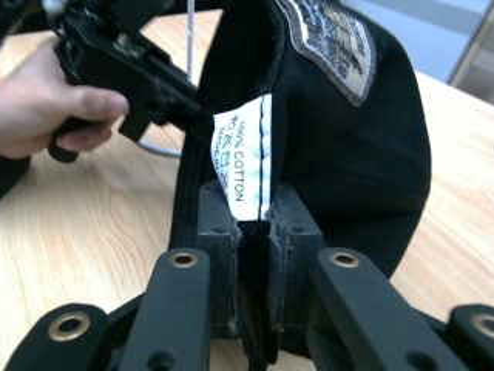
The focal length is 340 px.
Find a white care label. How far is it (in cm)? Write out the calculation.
Position in the image: (244, 158)
Edges: (212, 157), (270, 157)
Span in the image = 270 − 212 = 58 px
Real span ≈ 1.6 cm
Distance from the camera = focal length × real span ÷ span in the image = 340 × 1.6 ÷ 58 = 9.4 cm
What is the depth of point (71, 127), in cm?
22.6
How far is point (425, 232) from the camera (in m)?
0.258
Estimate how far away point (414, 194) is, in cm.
12.0
